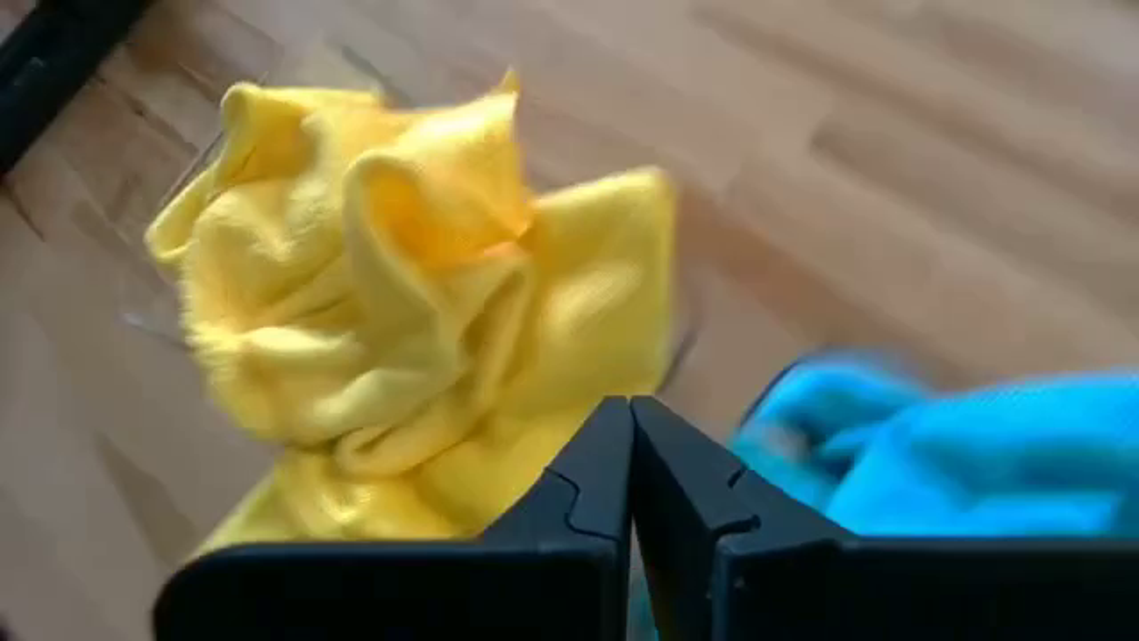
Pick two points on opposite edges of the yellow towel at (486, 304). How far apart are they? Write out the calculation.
Real size ~ 20.7 cm
Edge pixels: (184, 317), (667, 297)
Size in the image = sqrt((667 - 184)**2 + (317 - 297)**2) = 483 px
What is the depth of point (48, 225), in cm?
45.0
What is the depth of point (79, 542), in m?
0.375
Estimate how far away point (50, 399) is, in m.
0.410
